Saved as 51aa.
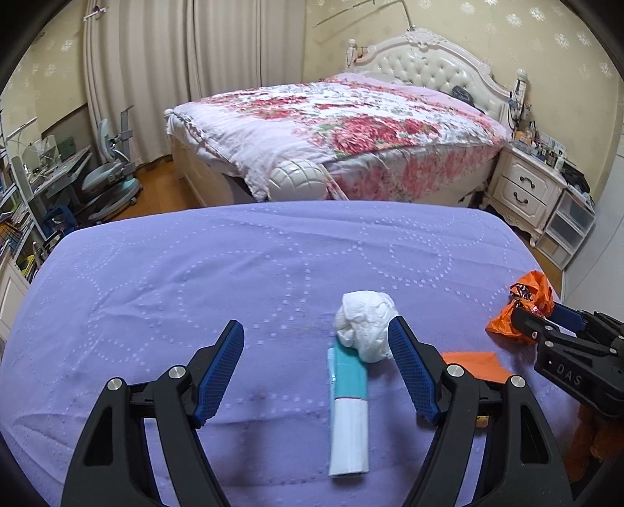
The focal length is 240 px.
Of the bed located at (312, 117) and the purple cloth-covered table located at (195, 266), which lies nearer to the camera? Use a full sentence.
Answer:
When the bed located at (312, 117) and the purple cloth-covered table located at (195, 266) are compared by distance to the camera, the closer is the purple cloth-covered table.
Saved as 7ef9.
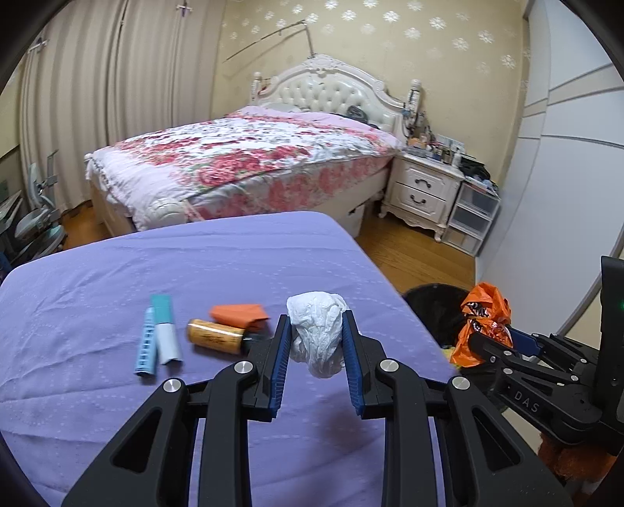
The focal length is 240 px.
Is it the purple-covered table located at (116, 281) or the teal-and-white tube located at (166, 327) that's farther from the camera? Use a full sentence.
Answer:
Depth comparison of the purple-covered table located at (116, 281) and the teal-and-white tube located at (166, 327): the farther is the purple-covered table.
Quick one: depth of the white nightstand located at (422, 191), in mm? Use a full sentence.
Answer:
In this image, the depth of the white nightstand located at (422, 191) is roughly 1548 millimeters.
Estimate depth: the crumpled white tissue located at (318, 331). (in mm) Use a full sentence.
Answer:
The crumpled white tissue located at (318, 331) appears at a camera distance of 112 millimeters.
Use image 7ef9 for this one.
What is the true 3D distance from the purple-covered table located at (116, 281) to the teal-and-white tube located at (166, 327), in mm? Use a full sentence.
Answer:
A string stretched from the purple-covered table located at (116, 281) to the teal-and-white tube located at (166, 327) would measure 130 millimeters.
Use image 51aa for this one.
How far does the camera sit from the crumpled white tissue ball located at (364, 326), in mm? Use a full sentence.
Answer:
The crumpled white tissue ball located at (364, 326) sits 135 millimeters from the camera.
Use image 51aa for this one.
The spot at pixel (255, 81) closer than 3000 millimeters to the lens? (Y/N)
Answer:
Y.
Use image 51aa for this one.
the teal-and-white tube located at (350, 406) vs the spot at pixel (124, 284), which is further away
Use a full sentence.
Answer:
From the camera's viewpoint, the farther of the teal-and-white tube located at (350, 406) and the spot at pixel (124, 284) is the spot at pixel (124, 284).
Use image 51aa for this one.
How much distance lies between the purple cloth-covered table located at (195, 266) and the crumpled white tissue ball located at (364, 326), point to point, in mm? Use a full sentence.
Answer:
From the purple cloth-covered table located at (195, 266) to the crumpled white tissue ball located at (364, 326) it is 161 millimeters.
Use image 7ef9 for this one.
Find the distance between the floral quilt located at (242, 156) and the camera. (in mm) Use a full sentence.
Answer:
Measured from the camera, the floral quilt located at (242, 156) is 668 millimeters away.
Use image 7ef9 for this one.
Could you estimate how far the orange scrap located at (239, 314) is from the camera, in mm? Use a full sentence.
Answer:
The photo places the orange scrap located at (239, 314) at a depth of 207 millimeters.
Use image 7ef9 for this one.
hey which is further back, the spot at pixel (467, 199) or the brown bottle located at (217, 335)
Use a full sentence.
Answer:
When the spot at pixel (467, 199) and the brown bottle located at (217, 335) are compared by camera distance, the farther is the spot at pixel (467, 199).
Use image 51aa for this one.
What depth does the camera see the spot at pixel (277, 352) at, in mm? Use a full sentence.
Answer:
The spot at pixel (277, 352) lies at roughly 152 millimeters from the camera.
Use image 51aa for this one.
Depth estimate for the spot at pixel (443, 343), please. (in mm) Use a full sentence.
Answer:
The spot at pixel (443, 343) appears at a camera distance of 153 millimeters.
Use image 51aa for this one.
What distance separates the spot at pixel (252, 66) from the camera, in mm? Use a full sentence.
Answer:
The scene depth at the spot at pixel (252, 66) is 1883 millimeters.
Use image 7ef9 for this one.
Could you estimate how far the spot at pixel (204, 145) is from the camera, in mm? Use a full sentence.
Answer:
The camera's distance to the spot at pixel (204, 145) comes out to 814 millimeters.
